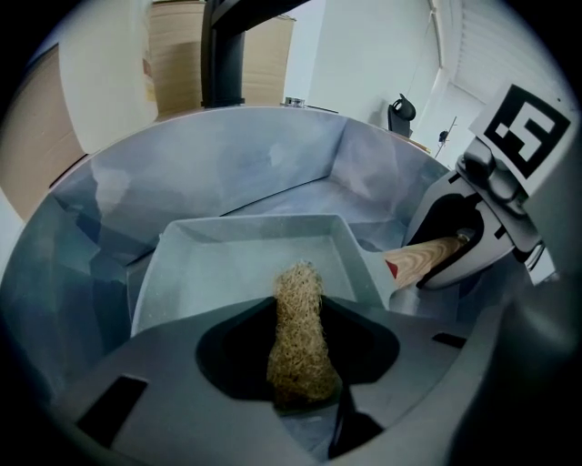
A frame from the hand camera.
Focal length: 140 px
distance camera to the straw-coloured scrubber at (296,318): 8 cm
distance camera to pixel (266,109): 12 cm
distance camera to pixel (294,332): 8 cm
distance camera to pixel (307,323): 8 cm
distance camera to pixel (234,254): 15 cm
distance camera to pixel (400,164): 18 cm
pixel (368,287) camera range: 11 cm
